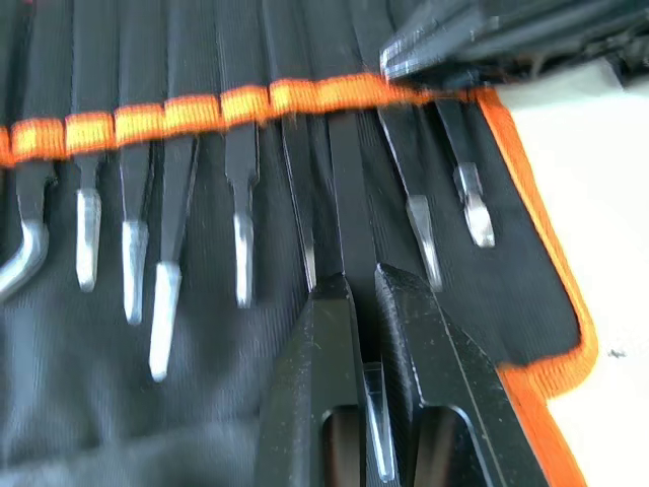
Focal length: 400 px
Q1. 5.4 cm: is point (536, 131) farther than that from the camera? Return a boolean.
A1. true

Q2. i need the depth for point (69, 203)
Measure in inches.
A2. 4.4 in

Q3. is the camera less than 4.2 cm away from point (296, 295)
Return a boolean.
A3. false

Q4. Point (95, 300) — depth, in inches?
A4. 4.1 in

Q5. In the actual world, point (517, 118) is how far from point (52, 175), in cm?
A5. 14.1 cm

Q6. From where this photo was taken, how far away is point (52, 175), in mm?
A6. 111 mm

